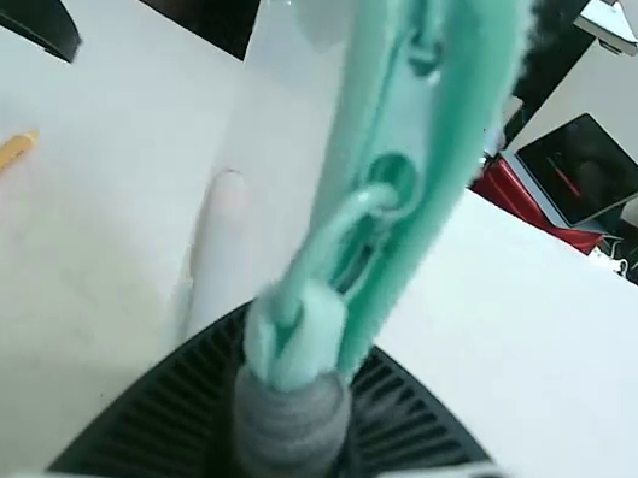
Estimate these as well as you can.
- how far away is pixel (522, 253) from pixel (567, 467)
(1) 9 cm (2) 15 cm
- (2)
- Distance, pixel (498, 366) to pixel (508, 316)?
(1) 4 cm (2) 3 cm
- (1)
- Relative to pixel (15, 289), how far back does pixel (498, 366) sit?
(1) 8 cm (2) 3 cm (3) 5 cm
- (1)
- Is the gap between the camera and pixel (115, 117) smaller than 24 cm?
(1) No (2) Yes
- (1)
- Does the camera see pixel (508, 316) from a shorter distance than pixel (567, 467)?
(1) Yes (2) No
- (2)
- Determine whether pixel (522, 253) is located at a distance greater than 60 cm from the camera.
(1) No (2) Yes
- (1)
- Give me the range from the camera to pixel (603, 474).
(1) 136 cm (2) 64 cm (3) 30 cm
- (3)
